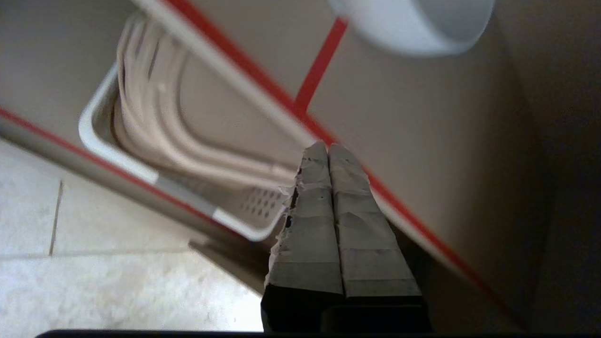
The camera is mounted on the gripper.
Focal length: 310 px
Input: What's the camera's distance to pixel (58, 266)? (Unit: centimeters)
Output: 49.8 centimeters
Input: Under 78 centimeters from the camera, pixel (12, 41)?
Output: yep
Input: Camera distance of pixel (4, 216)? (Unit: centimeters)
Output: 45.4 centimeters
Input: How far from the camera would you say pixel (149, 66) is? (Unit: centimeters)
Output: 21.5 centimeters
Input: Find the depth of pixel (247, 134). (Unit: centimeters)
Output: 25.6 centimeters
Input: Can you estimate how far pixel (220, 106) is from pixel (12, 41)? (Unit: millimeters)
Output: 365 millimeters
